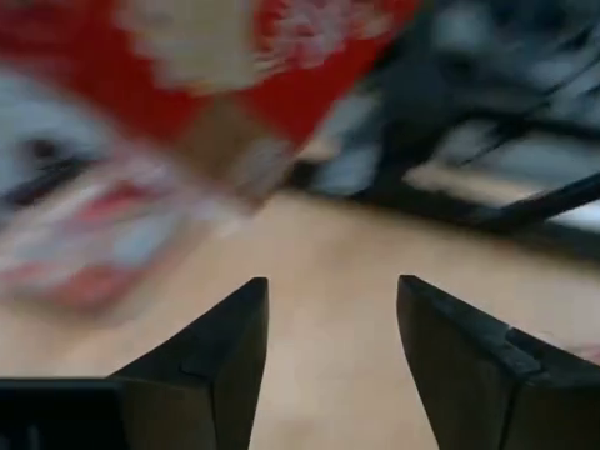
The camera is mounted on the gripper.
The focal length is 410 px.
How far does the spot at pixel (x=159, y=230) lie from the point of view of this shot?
Roughly 38.9 cm from the viewpoint.
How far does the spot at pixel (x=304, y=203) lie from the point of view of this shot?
Roughly 48.7 cm from the viewpoint.
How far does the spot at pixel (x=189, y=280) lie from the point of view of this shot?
Roughly 36.3 cm from the viewpoint.
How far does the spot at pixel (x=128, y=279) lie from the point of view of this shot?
Roughly 33.3 cm from the viewpoint.
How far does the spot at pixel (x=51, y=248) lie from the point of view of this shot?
Roughly 36.0 cm from the viewpoint.
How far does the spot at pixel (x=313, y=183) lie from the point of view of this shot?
Roughly 49.6 cm from the viewpoint.
